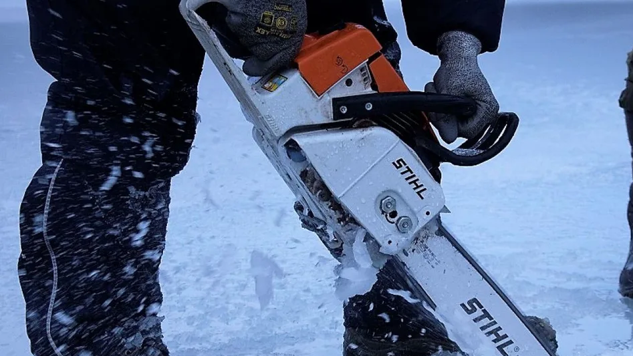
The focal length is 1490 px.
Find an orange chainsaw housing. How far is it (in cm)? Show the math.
Pixel: (344, 58)
Opposite edges: (299, 53), (402, 77)
Span in pixels = √((402 - 299)² + (77 - 53)²) = 106 px
Actual span ≈ 16.4 cm
Depth = focal length · actual span / span in pixels = 1490 · 16.4 / 106 = 230.5 cm
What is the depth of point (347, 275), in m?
2.490
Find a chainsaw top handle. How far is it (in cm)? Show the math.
Pixel: (433, 105)
Opposite edges: (336, 97), (510, 140)
Span in pixels = √((510 - 336)² + (140 - 97)²) = 179 px
Actual span ≈ 28.6 cm
Depth = focal length · actual span / span in pixels = 1490 · 28.6 / 179 = 238.1 cm
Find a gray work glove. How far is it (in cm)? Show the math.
Pixel: (461, 85)
Opposite edges: (456, 31), (467, 138)
Span in pixels = √((467 - 456)² + (138 - 31)²) = 108 px
Actual span ≈ 17.7 cm
Depth = focal length · actual span / span in pixels = 1490 · 17.7 / 108 = 244.2 cm
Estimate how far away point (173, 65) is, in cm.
237.0
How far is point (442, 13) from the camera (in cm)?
247.4
